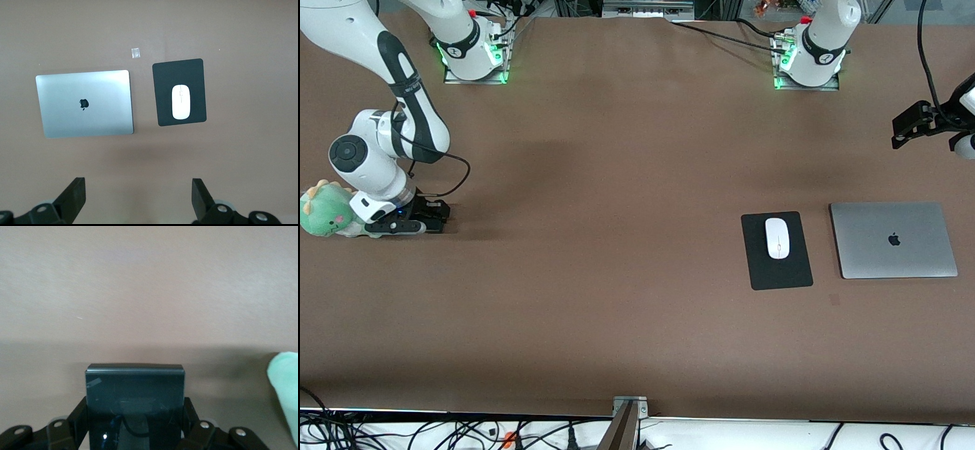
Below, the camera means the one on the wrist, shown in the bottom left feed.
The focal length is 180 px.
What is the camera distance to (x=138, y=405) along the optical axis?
133 mm

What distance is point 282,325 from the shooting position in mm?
174

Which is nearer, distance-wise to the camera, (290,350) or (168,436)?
(168,436)

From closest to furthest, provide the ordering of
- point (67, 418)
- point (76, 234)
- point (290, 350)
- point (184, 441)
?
point (184, 441) < point (67, 418) < point (76, 234) < point (290, 350)

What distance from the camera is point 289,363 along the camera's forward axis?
0.524ft

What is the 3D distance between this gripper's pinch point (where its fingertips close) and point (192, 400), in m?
0.053

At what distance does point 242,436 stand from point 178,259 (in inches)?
5.60

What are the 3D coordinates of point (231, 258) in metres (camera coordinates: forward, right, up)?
(0.165, 0.075, 0.073)

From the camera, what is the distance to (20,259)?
0.153 metres

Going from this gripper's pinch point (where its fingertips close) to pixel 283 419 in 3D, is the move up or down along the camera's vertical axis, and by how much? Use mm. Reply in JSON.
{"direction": "down", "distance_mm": 23}

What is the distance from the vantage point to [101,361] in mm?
166

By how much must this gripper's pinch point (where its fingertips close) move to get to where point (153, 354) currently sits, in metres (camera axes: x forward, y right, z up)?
(0.005, 0.014, 0.045)

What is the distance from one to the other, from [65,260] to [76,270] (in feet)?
0.040

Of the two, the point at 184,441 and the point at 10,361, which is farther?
the point at 10,361

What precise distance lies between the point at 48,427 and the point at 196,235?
0.610ft

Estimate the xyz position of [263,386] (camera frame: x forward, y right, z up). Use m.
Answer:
(0.178, 0.113, -0.047)

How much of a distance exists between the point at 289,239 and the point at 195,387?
163 mm

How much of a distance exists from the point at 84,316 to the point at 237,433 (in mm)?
144

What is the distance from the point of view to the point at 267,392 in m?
0.179

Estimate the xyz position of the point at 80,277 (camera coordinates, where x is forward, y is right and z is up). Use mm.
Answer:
(158, -61, 54)

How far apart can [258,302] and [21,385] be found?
0.234 m

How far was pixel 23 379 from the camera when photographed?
16.3 centimetres

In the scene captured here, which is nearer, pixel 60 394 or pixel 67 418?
pixel 67 418

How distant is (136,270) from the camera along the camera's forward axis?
160 mm

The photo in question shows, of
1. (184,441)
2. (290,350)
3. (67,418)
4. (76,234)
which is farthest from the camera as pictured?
(290,350)

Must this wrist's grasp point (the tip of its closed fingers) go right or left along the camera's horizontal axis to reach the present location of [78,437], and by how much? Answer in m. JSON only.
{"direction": "left", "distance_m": 0.038}

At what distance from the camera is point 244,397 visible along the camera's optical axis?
0.585 ft
